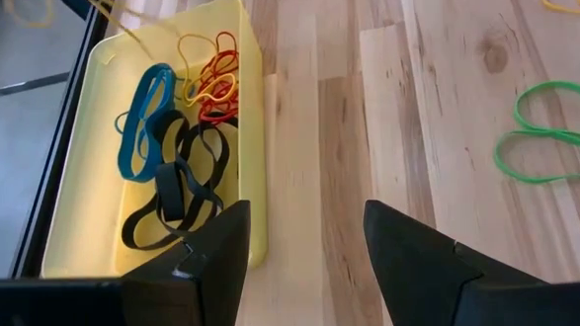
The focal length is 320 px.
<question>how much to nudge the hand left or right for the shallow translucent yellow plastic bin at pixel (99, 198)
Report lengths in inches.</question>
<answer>The lateral offset of the shallow translucent yellow plastic bin at pixel (99, 198) from the gripper fingertips is 8.0 inches to the left.</answer>
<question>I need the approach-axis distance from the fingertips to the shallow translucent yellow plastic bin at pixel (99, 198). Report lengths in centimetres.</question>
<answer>Along where the gripper points, the separation between its tips and the shallow translucent yellow plastic bin at pixel (99, 198) is 19.9 centimetres.</answer>
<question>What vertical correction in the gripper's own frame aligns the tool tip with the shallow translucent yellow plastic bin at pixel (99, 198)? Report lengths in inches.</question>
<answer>The up/down offset of the shallow translucent yellow plastic bin at pixel (99, 198) from the tool axis, in gripper coordinates, is 3.6 inches down.</answer>
